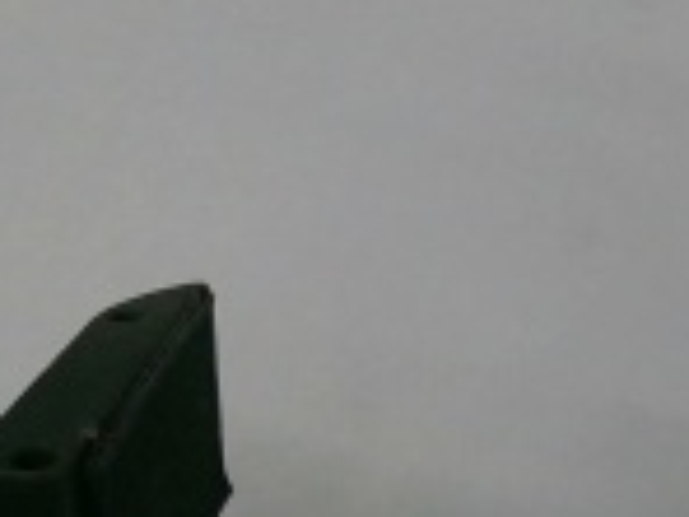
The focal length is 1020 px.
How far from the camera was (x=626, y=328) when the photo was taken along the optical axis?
15.4 centimetres

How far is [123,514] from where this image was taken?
0.074m

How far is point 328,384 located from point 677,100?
0.307 ft

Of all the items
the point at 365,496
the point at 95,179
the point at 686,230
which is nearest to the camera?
the point at 365,496

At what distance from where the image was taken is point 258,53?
215 mm

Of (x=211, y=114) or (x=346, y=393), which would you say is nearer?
(x=346, y=393)

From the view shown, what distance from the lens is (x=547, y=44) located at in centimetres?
21.1

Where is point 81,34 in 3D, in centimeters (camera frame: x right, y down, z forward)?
(-5.6, -4.8, 22.6)

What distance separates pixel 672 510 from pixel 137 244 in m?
0.098

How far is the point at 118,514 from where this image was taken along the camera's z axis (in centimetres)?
7.3

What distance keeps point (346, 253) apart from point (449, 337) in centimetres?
2.5

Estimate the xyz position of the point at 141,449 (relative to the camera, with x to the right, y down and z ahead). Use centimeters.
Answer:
(-1.5, 1.5, 7.8)

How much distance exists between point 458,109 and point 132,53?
7.1cm

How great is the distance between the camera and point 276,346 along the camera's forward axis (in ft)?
0.518

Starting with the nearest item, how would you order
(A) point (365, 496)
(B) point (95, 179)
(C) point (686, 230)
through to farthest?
(A) point (365, 496) < (C) point (686, 230) < (B) point (95, 179)

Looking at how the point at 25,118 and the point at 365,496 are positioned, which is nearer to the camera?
the point at 365,496

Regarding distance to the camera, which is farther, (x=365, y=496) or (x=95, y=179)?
(x=95, y=179)

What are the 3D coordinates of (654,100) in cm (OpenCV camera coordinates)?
(6.1, -3.1, 19.4)

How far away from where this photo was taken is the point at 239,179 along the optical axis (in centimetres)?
18.7

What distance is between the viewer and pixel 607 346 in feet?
0.499

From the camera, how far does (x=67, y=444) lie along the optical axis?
2.80 inches

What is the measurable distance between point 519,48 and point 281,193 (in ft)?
0.207

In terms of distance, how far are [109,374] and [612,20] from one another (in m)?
0.165
